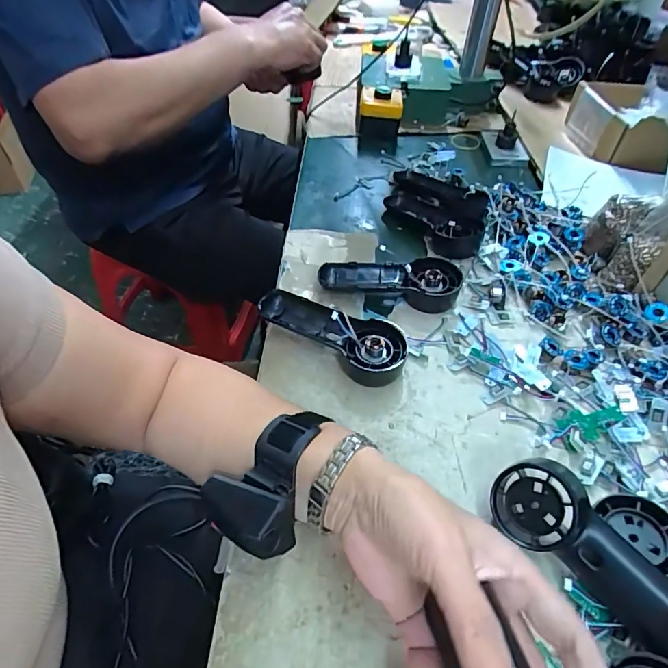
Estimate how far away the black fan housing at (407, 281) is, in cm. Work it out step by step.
Edges: (322, 264), (457, 296)
True size ~ 15.1 cm
Apparent size = sqrt((457 - 322)**2 + (296 - 264)**2) = 139 px
Focal length ~ 450 px
Distance = focal length * true size / apparent size = 450 * 15.1 / 139 = 48.9 cm
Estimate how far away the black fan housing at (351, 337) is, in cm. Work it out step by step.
Edges: (258, 311), (407, 355)
True size ~ 15.1 cm
Apparent size = sqrt((407 - 258)**2 + (355 - 311)**2) = 155 px
Distance = focal length * true size / apparent size = 450 * 15.1 / 155 = 43.8 cm
